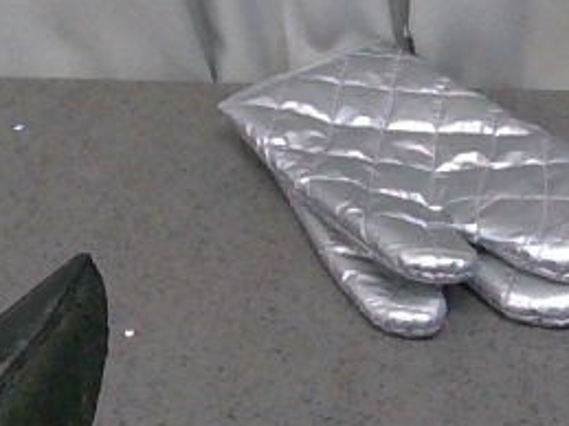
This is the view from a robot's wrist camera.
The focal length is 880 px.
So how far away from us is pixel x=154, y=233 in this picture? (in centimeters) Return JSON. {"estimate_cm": 55}
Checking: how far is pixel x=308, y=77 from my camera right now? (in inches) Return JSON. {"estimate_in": 25}
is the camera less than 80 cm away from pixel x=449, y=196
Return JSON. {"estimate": true}
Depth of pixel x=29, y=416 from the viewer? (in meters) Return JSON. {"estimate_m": 0.09}
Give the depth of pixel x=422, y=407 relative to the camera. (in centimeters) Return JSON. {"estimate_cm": 44}
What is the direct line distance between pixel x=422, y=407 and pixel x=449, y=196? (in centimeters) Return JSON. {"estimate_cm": 13}
